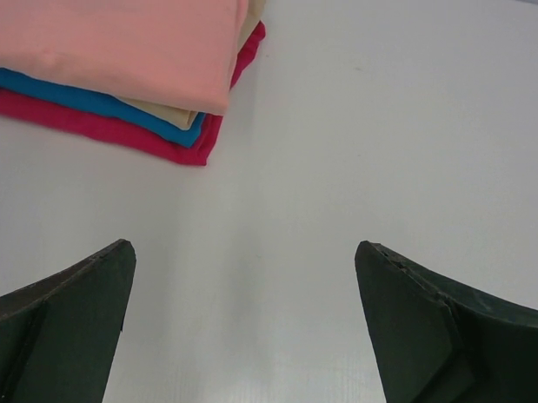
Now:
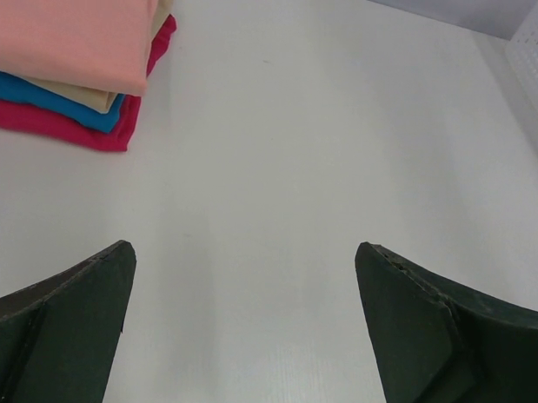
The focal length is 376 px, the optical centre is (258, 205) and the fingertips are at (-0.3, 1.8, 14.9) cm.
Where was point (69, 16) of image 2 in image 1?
[157, 35]
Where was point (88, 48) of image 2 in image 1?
[172, 67]
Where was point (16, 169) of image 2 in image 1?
[103, 179]
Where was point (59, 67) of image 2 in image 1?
[144, 87]
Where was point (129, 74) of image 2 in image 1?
[210, 93]
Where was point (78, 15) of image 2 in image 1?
[166, 33]
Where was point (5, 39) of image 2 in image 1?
[97, 62]
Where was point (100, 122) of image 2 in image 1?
[181, 138]
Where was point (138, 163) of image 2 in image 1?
[216, 177]
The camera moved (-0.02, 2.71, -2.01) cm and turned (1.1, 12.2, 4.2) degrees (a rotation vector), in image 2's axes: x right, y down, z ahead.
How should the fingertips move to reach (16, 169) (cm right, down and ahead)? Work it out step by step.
In image 1: (103, 179)
Lens distortion: small
With the camera's turn undone = (103, 179) rotated by (-1.1, -12.2, -4.2) degrees = (-3, 200)
Disparity in y = 200 − 169 = 31 px
Pixels from centre = 200 − 205 = -5 px
Depth = (focal length × move down − pixels from centre × move ahead) ÷ disparity = (376 × 2.71 − (-5) × (-2.01)) ÷ 31 = (1018.96 − 10.05) ÷ 31 = 1008.91 ÷ 31 = 32.5 cm
Right of the camera ≈ -21.1 cm
Down from the camera ≈ -3.1 cm
From the fingertips = (right, down, depth) − fingertips = (-21.1, -3.1, 32.5) − (-0.3, 1.8, 14.9) = (-20.8, -4.9, 17.6) cm
If I closed now, would that point be between the fingertips? no
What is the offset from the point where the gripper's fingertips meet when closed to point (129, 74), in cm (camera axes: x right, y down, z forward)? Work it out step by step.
In image 1: (210, 93)
Lens distortion: small
With the camera's turn undone = (210, 93) rotated by (-1.1, -12.2, -4.2) degrees = (117, 102)
Disparity in y = 102 − 74 = 28 px
Pixels from centre = 102 − 205 = -103 px
Depth = (focal length × move down − pixels from centre × move ahead) ÷ disparity = (376 × 2.71 − (-103) × (-2.01)) ÷ 28 = (1018.96 − 207.03) ÷ 28 = 811.93 ÷ 28 = 29.0 cm
Right of the camera = (x − centre x) × depth ÷ focal length = (129 − 258) × 29.0 ÷ 376 = -9.9 cm
Down from the camera = (y − centre y) × depth ÷ focal length = (74 − 205) × 29.0 ÷ 376 = -10.1 cm
From the fingertips = (right, down, depth) − fingertips = (-9.9, -10.1, 29.0) − (-0.3, 1.8, 14.9) = (-9.6, -11.9, 14.1) cm
If I closed now, would that point be between the fingertips? no
